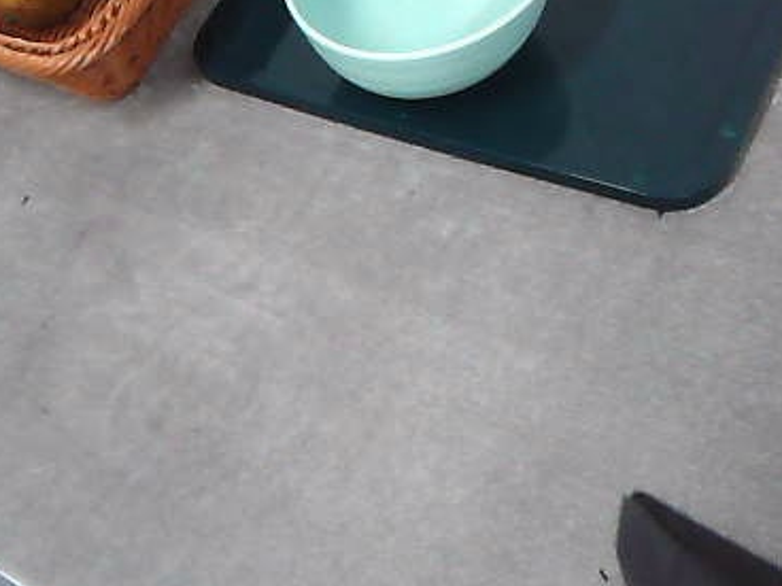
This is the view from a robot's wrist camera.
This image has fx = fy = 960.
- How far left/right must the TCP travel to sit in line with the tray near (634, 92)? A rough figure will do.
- About 6 inches to the right.
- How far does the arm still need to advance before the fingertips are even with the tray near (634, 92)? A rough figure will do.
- About 13 inches along the axis.
